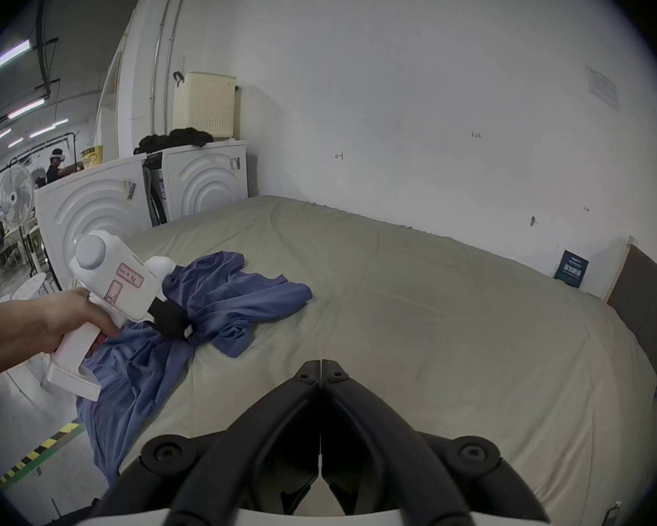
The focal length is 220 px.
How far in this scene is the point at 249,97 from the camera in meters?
1.20

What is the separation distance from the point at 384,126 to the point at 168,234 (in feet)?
3.43

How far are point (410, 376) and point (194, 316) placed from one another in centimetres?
38.6

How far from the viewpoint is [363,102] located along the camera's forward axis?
35.46 inches

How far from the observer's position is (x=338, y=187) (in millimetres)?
1157

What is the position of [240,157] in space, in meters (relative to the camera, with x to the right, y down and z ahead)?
(-0.539, -0.658, 1.218)

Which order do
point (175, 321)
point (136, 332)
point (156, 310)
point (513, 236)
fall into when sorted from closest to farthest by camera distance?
point (156, 310), point (175, 321), point (136, 332), point (513, 236)

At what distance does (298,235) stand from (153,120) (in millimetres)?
1761

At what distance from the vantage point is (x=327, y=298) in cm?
45.0

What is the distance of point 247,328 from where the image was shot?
345 millimetres

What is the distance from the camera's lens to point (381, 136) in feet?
3.06

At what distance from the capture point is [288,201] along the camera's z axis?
1.16m

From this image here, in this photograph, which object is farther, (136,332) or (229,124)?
(229,124)

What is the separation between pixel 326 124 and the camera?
41.17 inches

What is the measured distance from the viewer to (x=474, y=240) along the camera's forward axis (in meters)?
0.88

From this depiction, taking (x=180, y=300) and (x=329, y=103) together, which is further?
(x=329, y=103)

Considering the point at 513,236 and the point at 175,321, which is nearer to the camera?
the point at 175,321

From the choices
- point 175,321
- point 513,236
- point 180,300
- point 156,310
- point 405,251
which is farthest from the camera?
point 513,236

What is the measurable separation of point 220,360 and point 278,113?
138.5cm

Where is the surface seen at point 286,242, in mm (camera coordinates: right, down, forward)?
(-128, -62, 674)

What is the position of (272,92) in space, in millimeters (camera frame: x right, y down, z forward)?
(-341, -1077, 1110)

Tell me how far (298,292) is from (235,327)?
13.0cm

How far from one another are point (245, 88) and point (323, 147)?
0.82m
